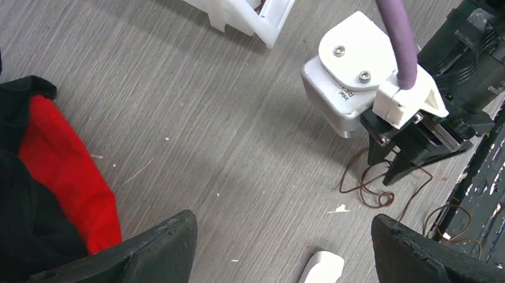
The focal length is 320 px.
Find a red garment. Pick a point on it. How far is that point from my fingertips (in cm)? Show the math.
Where the fingertips would meet: pixel (283, 219), depth ≈ 14.9 cm
Red garment: pixel (54, 156), depth ≈ 29.2 cm
Ahead = object depth − fingertip depth = 29.2 − 14.9 = 14.3 cm
Right of the fingertips ≈ -21.1 cm
Down from the fingertips ≈ -4.0 cm
Total distance = √(ahead² + right² + down²) = √(14.3² + (-21.1)² + (-4.0)²) = 25.8 cm
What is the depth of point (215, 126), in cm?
31.8
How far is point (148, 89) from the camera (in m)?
0.308
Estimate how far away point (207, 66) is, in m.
0.314
